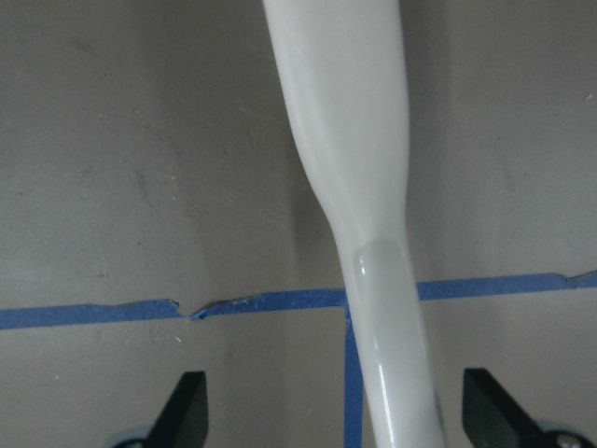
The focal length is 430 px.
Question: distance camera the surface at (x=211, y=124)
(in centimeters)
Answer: 17.9 cm

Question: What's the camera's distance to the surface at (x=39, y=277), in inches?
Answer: 7.5 in

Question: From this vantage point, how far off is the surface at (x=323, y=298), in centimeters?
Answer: 20.7 cm

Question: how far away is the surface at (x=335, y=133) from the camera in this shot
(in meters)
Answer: 0.130 m

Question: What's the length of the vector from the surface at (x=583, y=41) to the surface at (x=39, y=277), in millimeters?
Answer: 258 mm

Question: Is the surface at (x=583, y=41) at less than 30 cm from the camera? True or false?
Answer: True

